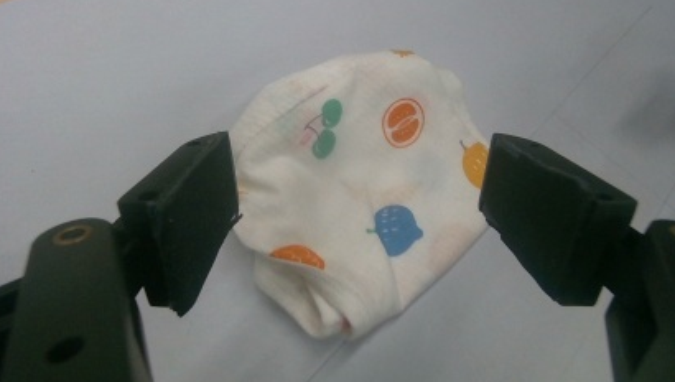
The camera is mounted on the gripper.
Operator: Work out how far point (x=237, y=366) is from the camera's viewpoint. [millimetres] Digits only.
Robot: 161
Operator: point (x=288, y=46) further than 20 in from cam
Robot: no
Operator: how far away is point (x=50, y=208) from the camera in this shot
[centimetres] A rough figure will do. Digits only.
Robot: 18
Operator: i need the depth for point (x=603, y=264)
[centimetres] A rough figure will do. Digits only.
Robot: 8
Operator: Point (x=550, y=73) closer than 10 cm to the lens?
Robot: no
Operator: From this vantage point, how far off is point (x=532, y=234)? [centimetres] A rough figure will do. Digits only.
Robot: 9
